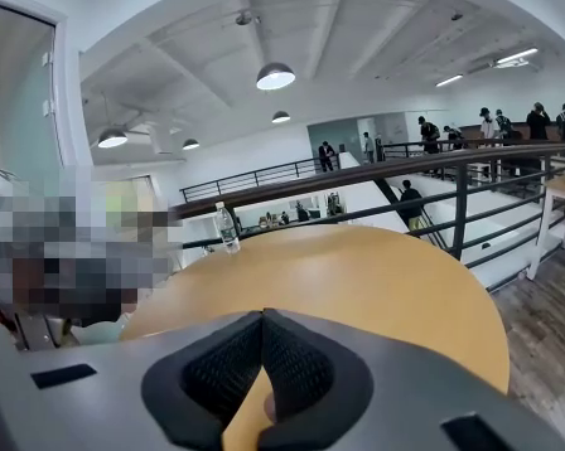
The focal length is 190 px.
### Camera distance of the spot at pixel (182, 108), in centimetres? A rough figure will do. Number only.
445

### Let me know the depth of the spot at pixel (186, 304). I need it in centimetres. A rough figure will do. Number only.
53

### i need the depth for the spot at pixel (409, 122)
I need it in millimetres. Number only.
5503

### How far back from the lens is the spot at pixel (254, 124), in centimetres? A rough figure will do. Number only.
570

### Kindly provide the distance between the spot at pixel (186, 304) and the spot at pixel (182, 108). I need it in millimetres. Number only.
5878

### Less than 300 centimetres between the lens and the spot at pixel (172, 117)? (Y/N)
N

